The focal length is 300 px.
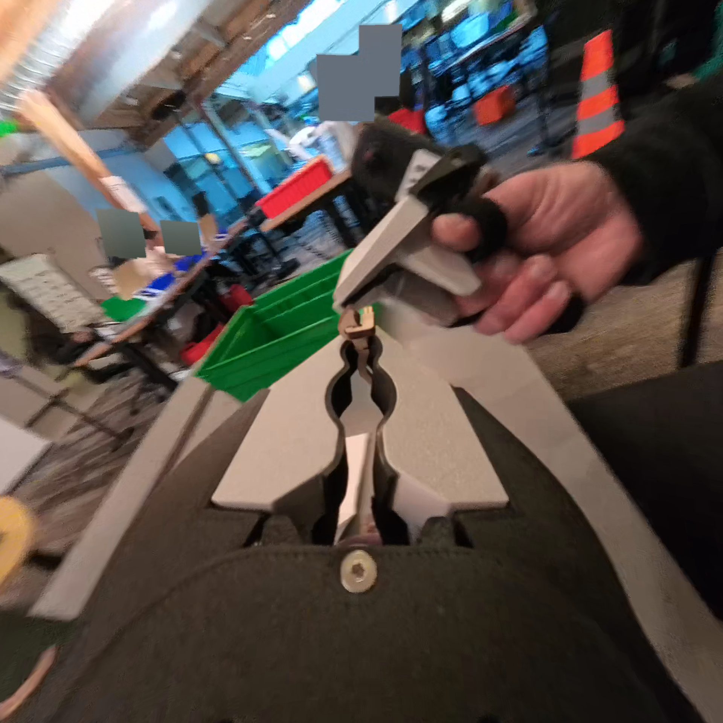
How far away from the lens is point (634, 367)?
92.6cm

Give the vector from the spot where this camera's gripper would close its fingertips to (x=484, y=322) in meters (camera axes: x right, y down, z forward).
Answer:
(0.078, -0.009, 0.041)

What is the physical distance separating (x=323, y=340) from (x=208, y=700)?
1.252 ft

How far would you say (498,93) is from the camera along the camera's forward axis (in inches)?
145.41

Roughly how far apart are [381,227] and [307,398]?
3.65 inches

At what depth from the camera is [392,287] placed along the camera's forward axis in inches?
6.80

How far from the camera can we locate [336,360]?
0.351ft

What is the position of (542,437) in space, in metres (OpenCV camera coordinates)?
(0.150, 0.063, 0.252)

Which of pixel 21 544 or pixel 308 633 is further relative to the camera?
pixel 21 544

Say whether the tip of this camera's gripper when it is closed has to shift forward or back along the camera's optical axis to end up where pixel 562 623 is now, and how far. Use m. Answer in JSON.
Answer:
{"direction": "back", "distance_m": 0.108}

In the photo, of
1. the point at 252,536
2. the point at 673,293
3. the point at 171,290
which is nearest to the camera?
the point at 252,536

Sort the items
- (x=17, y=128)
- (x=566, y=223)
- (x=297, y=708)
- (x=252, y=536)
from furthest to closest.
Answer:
1. (x=17, y=128)
2. (x=566, y=223)
3. (x=252, y=536)
4. (x=297, y=708)

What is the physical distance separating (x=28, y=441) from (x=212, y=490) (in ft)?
17.46

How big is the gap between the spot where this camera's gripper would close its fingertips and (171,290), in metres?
2.78

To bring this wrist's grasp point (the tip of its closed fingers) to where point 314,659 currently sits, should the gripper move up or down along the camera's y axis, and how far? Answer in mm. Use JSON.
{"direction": "down", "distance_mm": 55}

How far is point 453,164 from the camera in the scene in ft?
0.51

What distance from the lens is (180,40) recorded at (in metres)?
4.78

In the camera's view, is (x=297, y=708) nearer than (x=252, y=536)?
Yes

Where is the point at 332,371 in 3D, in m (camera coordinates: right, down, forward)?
(-0.010, 0.003, 0.102)

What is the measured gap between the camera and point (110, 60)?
3.12 metres

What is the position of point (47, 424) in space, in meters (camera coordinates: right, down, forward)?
(-4.230, 0.850, 4.088)

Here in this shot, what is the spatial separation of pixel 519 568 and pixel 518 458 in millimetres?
27

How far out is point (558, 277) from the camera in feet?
0.63

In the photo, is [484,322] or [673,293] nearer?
[484,322]

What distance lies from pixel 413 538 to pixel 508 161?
3436 millimetres

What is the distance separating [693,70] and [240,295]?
387.9cm

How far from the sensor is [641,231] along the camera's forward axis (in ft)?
0.59
